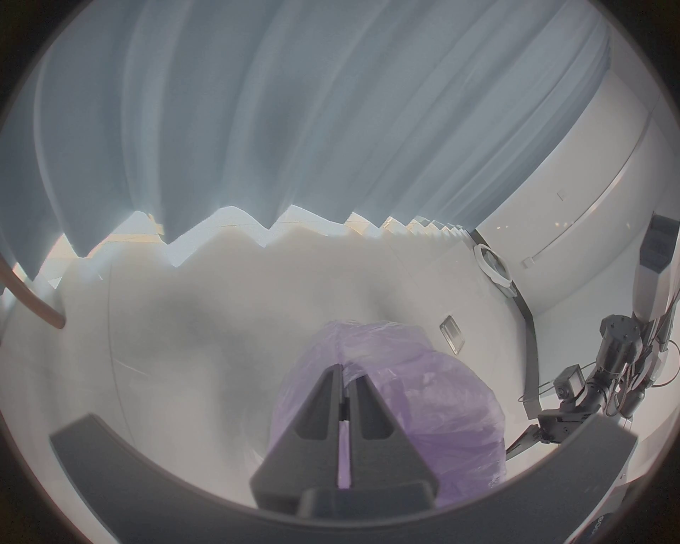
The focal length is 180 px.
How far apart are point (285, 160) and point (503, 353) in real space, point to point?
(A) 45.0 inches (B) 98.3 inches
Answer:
(A) 45.0 inches
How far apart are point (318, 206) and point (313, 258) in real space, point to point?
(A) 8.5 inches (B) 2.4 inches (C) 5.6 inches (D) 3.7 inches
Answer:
(C) 5.6 inches
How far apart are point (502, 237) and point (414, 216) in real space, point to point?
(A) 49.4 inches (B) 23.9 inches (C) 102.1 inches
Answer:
(A) 49.4 inches
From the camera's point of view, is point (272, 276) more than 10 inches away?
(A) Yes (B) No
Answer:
(A) Yes
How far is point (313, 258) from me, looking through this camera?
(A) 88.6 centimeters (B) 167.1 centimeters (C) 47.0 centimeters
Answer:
(C) 47.0 centimeters
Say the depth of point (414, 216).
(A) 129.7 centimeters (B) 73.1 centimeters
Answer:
(B) 73.1 centimeters
